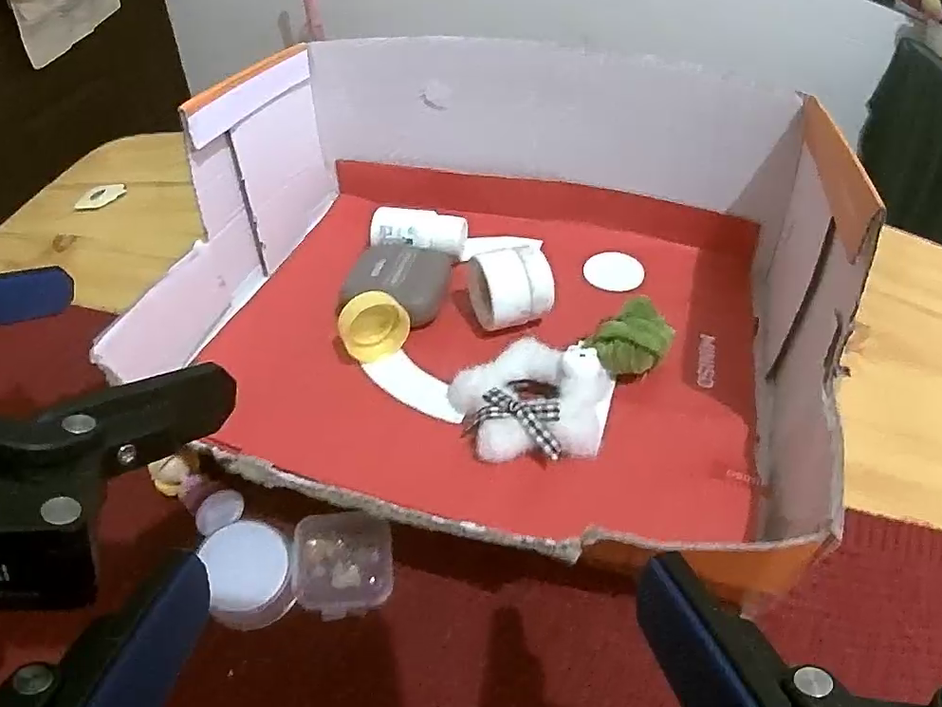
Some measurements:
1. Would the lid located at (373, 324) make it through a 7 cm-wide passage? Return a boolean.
True
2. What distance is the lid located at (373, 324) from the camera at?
Maybe 25.9 cm.
